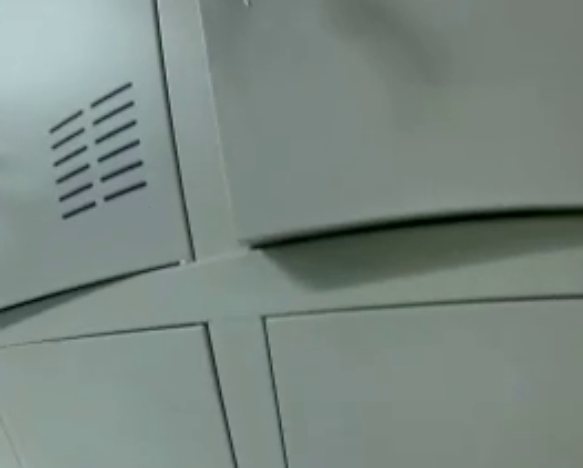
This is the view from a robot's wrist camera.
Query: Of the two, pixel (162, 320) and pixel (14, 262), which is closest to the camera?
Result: pixel (162, 320)
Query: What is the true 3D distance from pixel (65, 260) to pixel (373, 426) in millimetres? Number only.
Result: 217
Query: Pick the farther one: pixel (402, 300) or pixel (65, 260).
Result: pixel (65, 260)
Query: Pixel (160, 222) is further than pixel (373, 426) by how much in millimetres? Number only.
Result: 37
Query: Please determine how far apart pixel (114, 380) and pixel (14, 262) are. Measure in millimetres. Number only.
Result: 132
